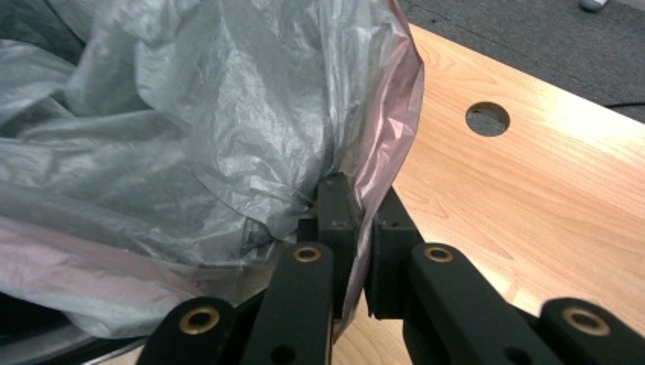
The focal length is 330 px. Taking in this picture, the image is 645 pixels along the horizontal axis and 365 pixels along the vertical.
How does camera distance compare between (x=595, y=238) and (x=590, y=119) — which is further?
(x=590, y=119)

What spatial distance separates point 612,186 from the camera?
34.1 centimetres

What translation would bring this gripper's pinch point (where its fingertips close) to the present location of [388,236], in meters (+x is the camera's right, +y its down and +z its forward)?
(0.007, 0.006, -0.036)

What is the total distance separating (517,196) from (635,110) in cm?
107.8

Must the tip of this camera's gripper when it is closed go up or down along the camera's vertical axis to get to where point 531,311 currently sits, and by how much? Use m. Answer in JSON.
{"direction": "down", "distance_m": 0.113}

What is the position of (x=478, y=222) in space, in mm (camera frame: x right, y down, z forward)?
(163, 42, 344)

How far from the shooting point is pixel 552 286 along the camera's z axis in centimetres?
31.1

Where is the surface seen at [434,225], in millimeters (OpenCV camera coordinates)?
(118, 46, 348)

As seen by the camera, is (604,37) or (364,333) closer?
(364,333)

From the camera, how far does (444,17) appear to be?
4.251ft

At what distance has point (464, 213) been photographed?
1.146 feet

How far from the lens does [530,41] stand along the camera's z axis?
3.931ft

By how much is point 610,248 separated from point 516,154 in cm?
12.4

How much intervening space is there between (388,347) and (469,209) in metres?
0.163

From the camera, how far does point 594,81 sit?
1.102 metres

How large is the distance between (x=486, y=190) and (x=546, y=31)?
1.212 metres

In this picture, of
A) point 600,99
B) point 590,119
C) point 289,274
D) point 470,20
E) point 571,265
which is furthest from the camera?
point 470,20

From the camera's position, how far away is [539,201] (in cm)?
34.4

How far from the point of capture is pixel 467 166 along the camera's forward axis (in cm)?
37.0

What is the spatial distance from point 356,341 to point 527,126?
30.4 centimetres

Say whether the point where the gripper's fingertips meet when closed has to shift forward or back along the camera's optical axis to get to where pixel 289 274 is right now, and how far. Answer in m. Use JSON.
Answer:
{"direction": "back", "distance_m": 0.047}

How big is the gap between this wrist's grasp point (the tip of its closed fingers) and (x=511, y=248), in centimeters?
28.9

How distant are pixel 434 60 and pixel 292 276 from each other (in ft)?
1.442

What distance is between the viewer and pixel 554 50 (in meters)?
1.170

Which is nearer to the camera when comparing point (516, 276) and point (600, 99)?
point (516, 276)

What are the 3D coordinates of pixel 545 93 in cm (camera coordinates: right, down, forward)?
(26.9, -10.7, 39.5)

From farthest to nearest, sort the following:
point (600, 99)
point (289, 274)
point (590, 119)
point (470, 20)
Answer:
1. point (470, 20)
2. point (600, 99)
3. point (590, 119)
4. point (289, 274)
